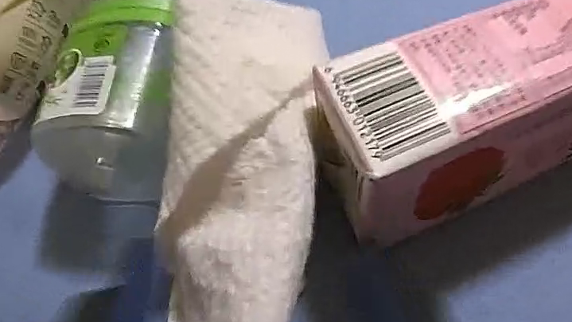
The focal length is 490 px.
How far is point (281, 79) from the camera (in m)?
0.137
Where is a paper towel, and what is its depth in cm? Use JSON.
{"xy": [239, 183], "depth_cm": 12.5}
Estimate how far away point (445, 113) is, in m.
0.112
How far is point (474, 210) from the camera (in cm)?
14.7
